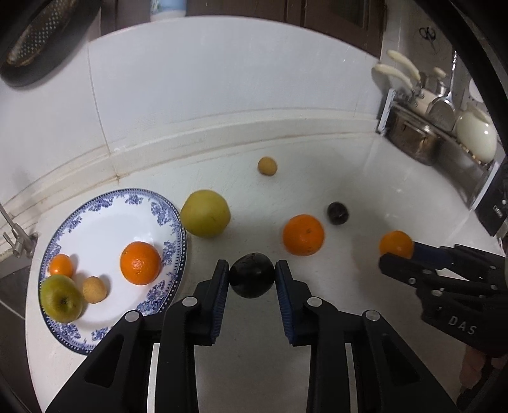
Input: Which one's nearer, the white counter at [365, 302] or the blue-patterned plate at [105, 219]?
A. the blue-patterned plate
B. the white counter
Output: B.
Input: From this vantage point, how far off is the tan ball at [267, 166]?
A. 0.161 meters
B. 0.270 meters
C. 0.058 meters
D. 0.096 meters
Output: B.
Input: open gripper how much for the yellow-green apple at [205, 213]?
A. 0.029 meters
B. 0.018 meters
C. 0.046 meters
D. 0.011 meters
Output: C.
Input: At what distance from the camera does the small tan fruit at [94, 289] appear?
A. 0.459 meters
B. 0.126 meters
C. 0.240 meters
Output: B.
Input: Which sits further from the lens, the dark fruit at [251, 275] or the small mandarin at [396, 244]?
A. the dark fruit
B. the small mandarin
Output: B.
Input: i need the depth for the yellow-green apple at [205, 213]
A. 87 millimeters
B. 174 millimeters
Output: B.
